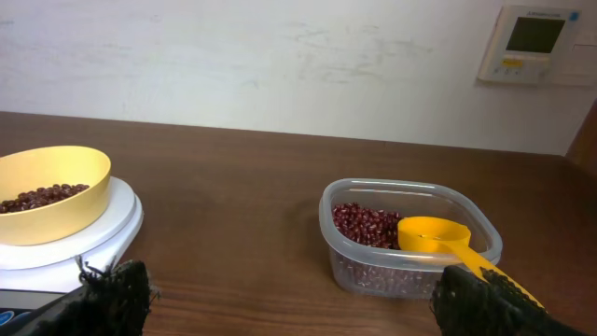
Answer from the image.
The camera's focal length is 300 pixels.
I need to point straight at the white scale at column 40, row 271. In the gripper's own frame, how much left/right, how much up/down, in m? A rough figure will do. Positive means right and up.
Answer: -0.22, -0.12
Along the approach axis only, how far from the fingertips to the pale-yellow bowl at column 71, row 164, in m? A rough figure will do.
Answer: 0.23
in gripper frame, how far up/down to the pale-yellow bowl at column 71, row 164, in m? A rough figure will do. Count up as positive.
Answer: -0.06
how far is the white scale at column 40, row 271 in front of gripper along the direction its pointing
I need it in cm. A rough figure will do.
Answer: 13
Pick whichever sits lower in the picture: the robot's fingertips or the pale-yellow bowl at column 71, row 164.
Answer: the robot's fingertips
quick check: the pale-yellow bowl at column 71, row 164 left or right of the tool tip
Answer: left
